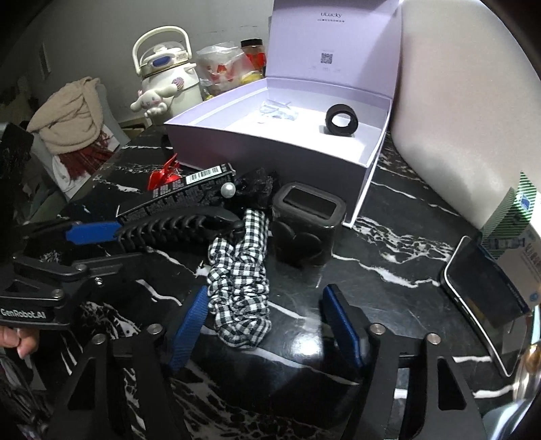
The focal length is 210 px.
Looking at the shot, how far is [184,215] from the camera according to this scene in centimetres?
14.1

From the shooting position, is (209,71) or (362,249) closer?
(362,249)

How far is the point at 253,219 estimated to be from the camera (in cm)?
14.5

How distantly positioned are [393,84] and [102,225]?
398 millimetres

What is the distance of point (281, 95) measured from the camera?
0.317 metres

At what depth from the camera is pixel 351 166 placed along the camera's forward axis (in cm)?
12.2

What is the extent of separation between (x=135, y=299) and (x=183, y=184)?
0.349ft

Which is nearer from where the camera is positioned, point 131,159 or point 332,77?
point 332,77

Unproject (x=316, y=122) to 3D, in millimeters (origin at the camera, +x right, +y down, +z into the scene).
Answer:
(75, -163, 277)

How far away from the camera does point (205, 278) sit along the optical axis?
144 mm

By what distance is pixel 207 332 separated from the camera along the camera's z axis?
0.119 m

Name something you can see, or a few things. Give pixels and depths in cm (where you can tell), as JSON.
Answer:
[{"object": "phone", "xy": [487, 298]}, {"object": "small black square cup", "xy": [306, 230], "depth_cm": 11.8}, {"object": "white foam board", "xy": [467, 118]}, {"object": "black-and-white checked scrunchie", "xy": [242, 281], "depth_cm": 11.0}, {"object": "black ring", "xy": [342, 120]}]

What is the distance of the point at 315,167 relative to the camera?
139 mm

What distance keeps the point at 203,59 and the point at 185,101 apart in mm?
158

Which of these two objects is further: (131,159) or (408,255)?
(131,159)

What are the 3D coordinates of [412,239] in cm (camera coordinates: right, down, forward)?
(12.5, 0.7, 14.7)

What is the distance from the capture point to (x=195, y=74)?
25.5 centimetres

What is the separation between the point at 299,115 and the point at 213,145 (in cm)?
18.6
